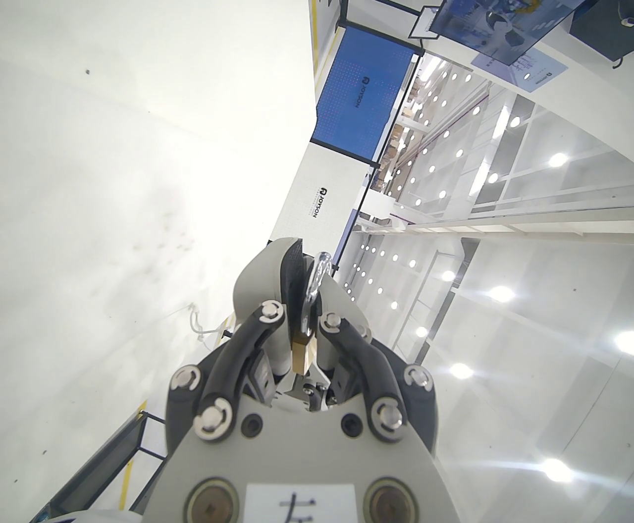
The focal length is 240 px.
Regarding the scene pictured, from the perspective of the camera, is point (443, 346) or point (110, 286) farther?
point (443, 346)

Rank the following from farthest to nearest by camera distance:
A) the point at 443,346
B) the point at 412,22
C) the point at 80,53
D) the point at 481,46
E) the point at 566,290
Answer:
the point at 443,346 > the point at 566,290 > the point at 412,22 > the point at 481,46 > the point at 80,53

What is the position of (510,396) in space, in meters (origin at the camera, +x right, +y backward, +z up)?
(4.610, -5.030, -3.062)

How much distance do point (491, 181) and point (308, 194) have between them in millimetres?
5961

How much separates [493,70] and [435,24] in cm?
117.7

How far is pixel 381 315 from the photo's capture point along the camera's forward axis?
9605mm

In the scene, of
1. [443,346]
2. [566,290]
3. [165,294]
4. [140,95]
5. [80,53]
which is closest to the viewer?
[80,53]

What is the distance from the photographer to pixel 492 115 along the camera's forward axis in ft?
20.330

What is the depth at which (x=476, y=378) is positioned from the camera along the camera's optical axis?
590.6 cm

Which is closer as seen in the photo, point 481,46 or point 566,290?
point 481,46

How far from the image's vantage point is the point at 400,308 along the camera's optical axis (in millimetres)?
8925

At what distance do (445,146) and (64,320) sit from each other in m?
10.021

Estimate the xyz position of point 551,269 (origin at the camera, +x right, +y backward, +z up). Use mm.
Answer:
(5408, -4916, -172)

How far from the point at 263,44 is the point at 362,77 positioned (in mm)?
3351

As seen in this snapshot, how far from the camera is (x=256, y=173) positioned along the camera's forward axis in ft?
1.228

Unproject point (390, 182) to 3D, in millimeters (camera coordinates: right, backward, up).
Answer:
(3491, -9894, 3367)

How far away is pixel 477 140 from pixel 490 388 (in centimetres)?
667.6

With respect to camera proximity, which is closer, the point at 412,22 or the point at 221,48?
the point at 221,48

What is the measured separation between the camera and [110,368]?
0.218 meters

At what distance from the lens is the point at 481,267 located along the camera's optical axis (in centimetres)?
665.3

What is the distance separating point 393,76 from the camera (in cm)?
277.0

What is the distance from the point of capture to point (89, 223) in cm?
13.7

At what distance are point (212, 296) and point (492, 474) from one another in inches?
303.27
